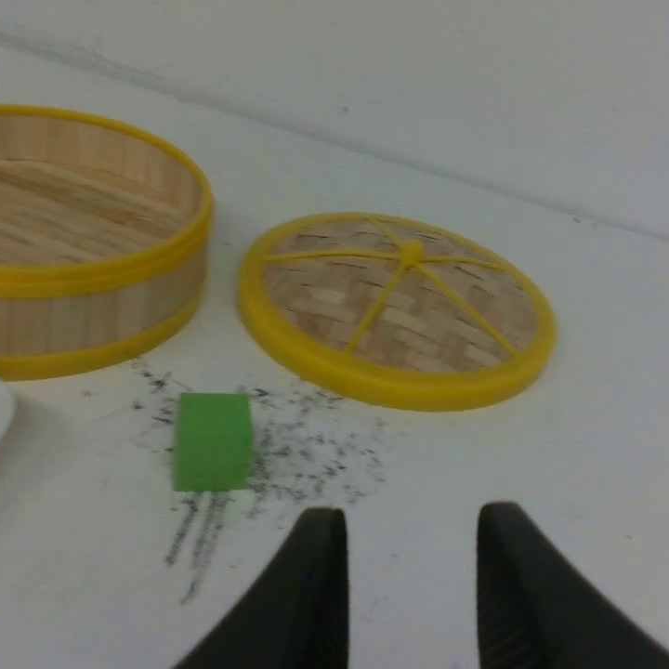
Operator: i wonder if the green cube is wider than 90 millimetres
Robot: no
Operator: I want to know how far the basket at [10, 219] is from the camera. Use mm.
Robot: approximately 523 millimetres
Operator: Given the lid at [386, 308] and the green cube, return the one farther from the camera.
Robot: the lid
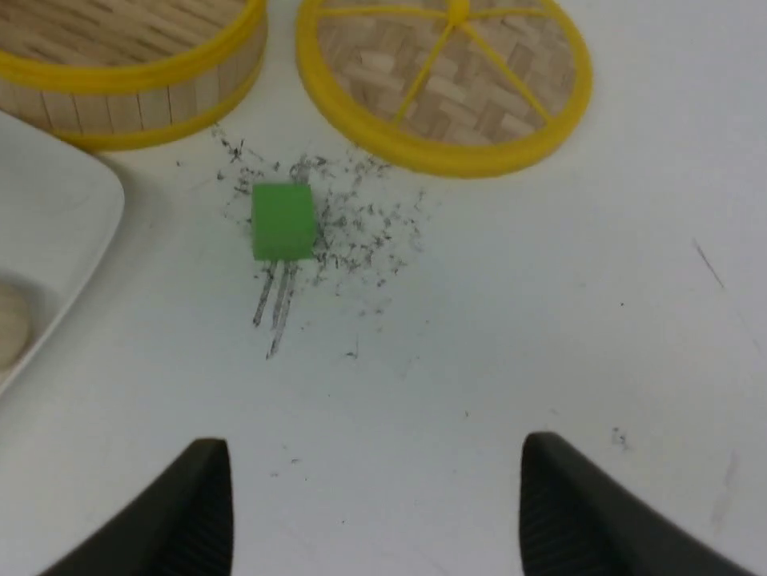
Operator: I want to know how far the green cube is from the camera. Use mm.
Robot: approximately 423 millimetres
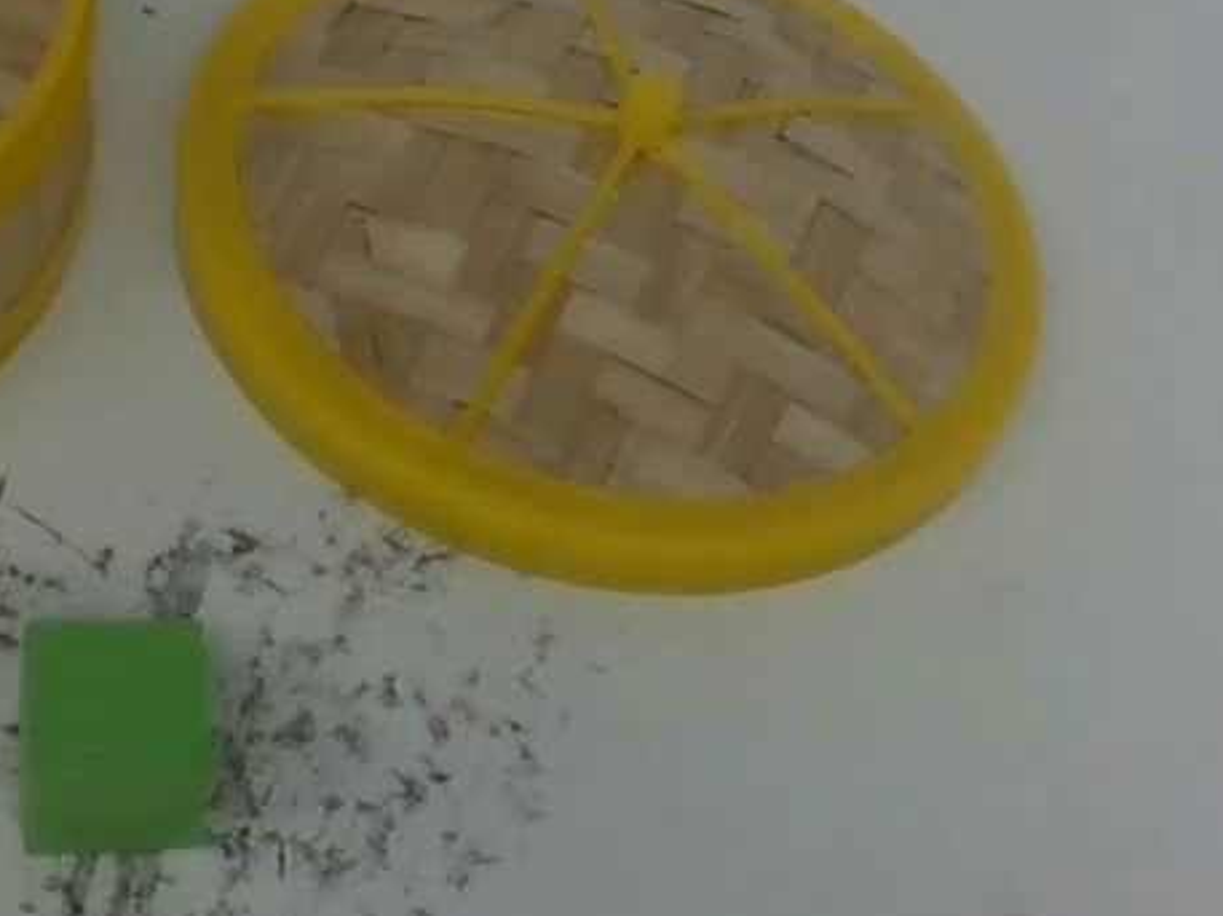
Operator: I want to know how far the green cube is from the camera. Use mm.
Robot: approximately 473 millimetres
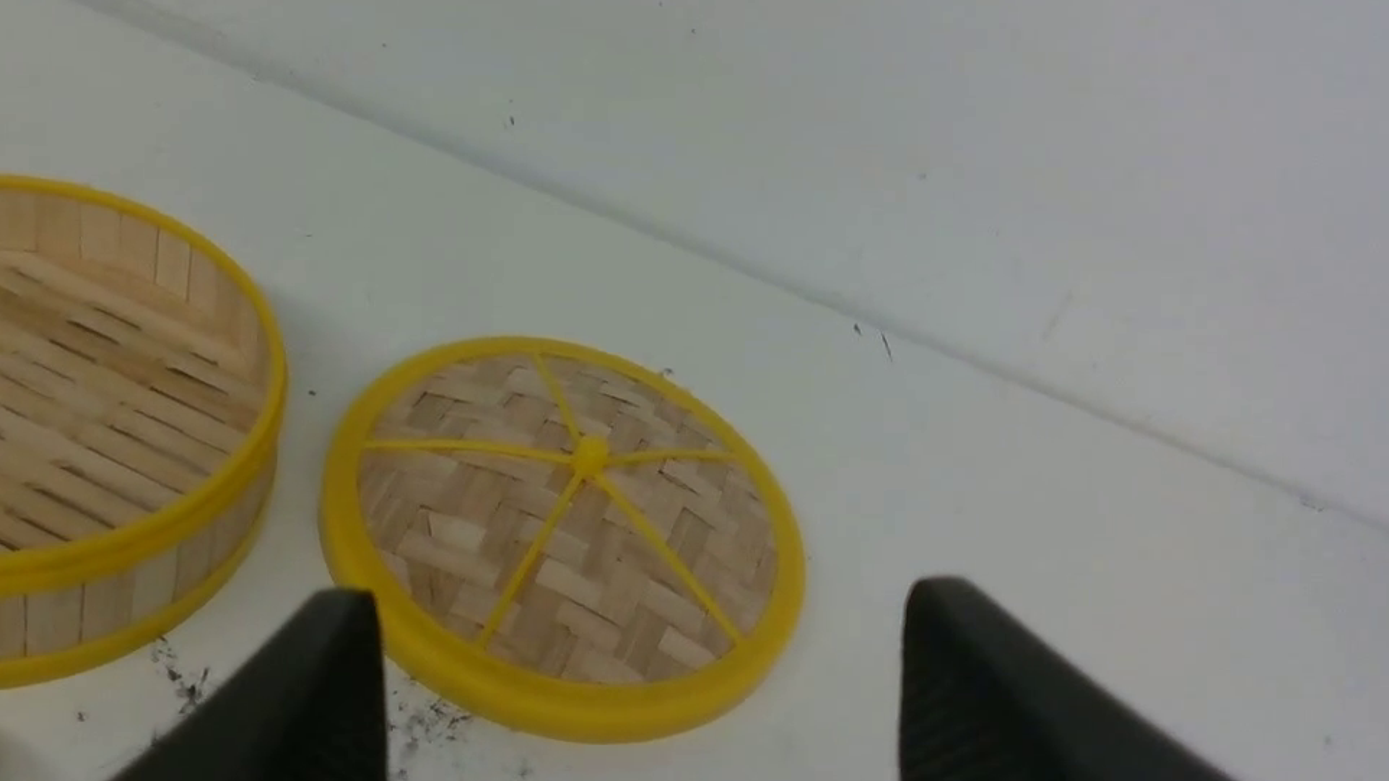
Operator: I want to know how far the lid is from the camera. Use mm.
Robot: approximately 552 millimetres
